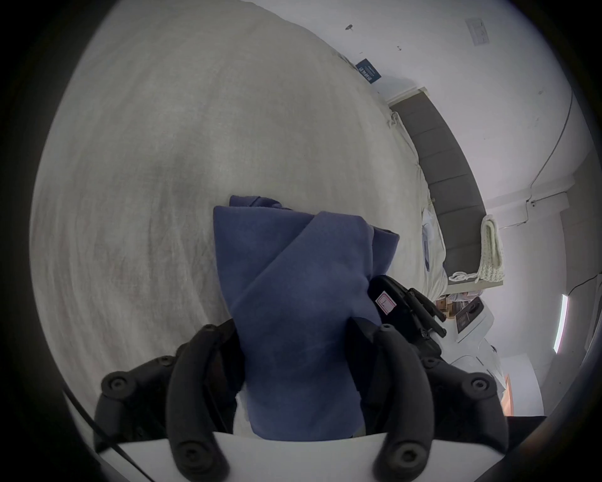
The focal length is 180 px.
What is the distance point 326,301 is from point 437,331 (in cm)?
13.3

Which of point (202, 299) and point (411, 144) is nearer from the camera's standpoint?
point (202, 299)

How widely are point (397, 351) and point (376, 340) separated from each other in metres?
0.015

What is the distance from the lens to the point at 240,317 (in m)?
0.092

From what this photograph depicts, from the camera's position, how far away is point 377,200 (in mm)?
289

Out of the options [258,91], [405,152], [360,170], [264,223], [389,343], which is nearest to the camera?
[389,343]

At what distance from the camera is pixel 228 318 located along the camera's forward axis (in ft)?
0.322

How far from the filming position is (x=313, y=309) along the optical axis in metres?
0.100

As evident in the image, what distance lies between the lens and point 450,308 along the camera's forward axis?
127.78 inches

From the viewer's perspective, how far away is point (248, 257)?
10.4 centimetres

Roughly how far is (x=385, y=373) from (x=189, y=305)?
0.106 metres

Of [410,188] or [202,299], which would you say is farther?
[410,188]

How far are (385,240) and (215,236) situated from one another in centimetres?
17.0

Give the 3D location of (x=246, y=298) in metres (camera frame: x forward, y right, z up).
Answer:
(0.094, -0.031, -0.032)

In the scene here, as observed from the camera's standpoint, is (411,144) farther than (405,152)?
Yes

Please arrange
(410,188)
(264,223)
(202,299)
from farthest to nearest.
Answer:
(410,188) → (264,223) → (202,299)

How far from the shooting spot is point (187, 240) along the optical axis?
0.089m

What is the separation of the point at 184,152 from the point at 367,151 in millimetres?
324

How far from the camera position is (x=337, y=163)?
217 millimetres

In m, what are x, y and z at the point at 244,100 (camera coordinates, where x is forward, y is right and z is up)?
(0.129, -0.055, 0.135)

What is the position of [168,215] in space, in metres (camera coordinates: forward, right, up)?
(0.083, -0.076, 0.015)

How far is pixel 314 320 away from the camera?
0.099m

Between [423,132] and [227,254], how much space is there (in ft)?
3.672
